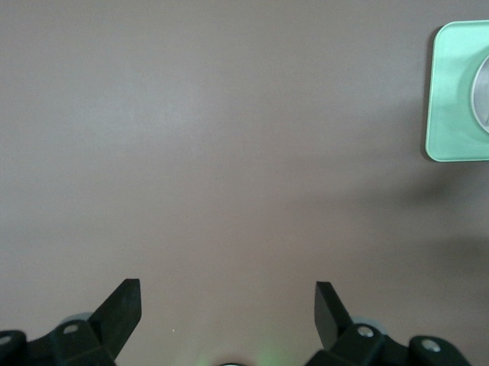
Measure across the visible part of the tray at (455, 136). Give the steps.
Actual span ≈ 26.7 cm
Opposite edges: (457, 21), (457, 160)
Span in pixels = 160 - 21 = 139 px
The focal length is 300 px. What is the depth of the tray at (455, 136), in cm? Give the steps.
Distance from the camera = focal length × actual span / span in pixels = 300 × 26.7 / 139 = 57.6 cm
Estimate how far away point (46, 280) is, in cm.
68.1
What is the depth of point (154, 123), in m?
0.612
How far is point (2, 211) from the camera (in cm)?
65.3
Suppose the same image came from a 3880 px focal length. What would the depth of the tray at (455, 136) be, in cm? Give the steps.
Distance from the camera = focal length × actual span / span in pixels = 3880 × 26.7 / 139 = 745.3 cm
